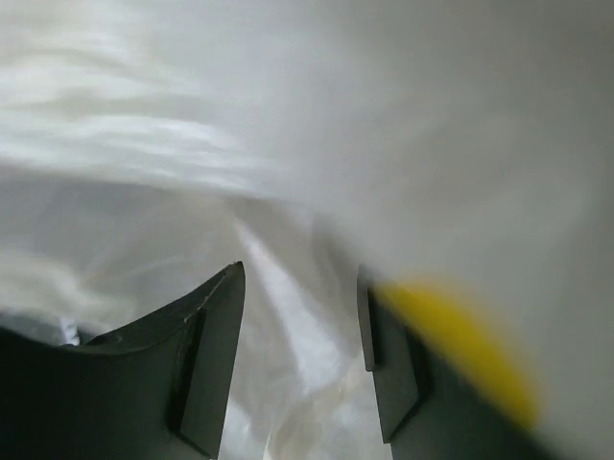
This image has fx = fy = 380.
The depth of the spot at 433,382 is 0.067 m.
From the camera's viewpoint, the farther of the spot at 184,68 and the spot at 510,35 is the spot at 184,68.
Of the spot at 464,282 and the spot at 165,355, the one sitting further away is the spot at 464,282.
As far as I can tell, the spot at 501,288 is 0.225 m from the camera.
